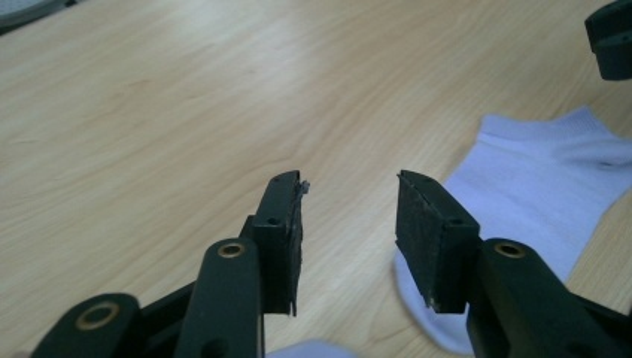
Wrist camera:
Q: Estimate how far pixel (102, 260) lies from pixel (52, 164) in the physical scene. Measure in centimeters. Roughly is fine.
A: 10
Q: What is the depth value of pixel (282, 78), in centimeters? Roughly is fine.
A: 28
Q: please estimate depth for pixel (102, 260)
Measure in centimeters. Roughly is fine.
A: 20
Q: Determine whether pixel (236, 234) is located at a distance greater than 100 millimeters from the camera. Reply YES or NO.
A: YES
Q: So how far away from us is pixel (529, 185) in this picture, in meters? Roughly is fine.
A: 0.20
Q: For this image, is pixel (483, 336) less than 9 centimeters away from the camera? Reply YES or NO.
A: YES
